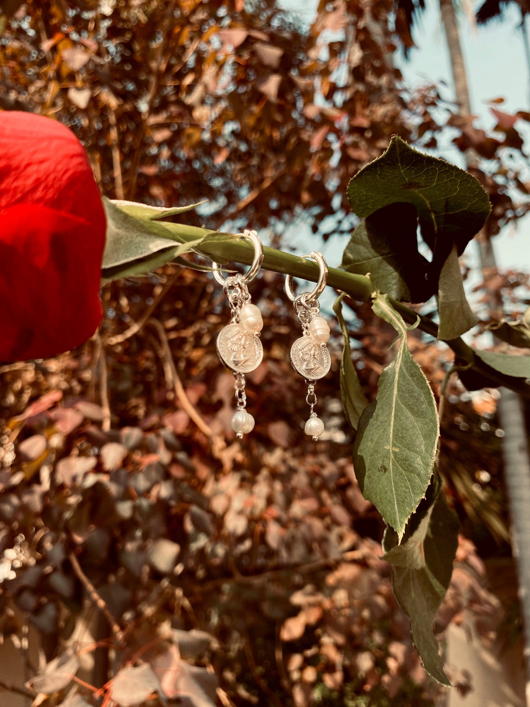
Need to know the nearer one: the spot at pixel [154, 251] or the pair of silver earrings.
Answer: the spot at pixel [154, 251]
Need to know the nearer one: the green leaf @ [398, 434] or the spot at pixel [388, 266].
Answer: the green leaf @ [398, 434]
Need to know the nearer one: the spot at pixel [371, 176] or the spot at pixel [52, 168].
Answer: the spot at pixel [52, 168]
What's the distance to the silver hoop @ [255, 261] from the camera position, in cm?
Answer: 17.7 cm
